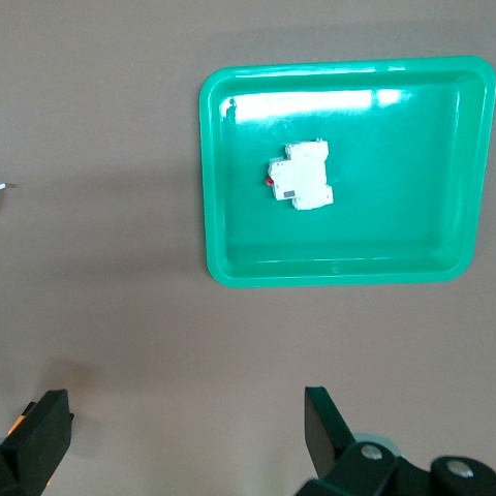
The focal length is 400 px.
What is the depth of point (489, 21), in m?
0.446
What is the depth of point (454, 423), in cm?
59.1
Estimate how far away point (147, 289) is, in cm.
55.0
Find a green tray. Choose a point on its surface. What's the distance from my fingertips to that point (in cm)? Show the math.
Where the fingertips would meet: at (186, 395), depth ≈ 16.4 cm
Green tray: at (404, 124), depth ≈ 47.7 cm
Forward = object depth − fingertip depth = 47.7 − 16.4 = 31.3 cm
Right of the fingertips ≈ 24.1 cm
Down from the fingertips ≈ -21.0 cm
Total distance = √(forward² + right² + down²) = √(31.3² + 24.1² + (-21.0)²) = 44.7 cm
